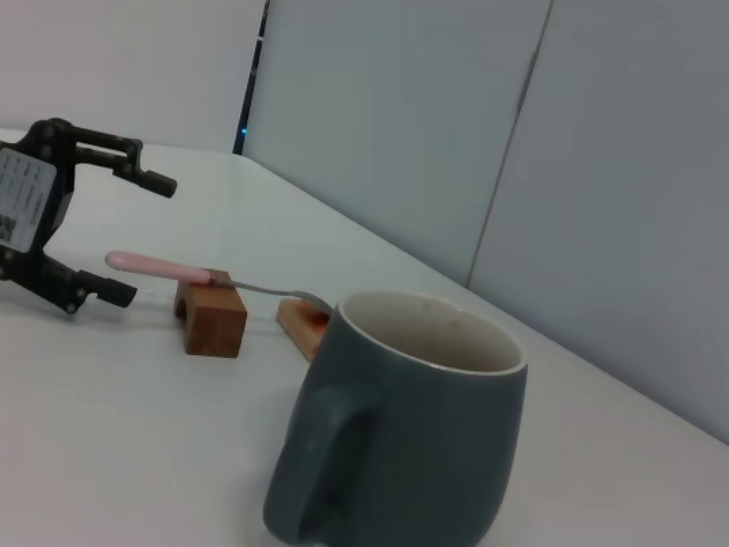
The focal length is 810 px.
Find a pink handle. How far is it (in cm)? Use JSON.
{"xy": [127, 262], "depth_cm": 44.9}
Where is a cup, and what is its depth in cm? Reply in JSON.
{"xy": [397, 455], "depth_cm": 29.5}
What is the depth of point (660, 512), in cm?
40.5
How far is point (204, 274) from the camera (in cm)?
46.9
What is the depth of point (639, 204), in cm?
56.3
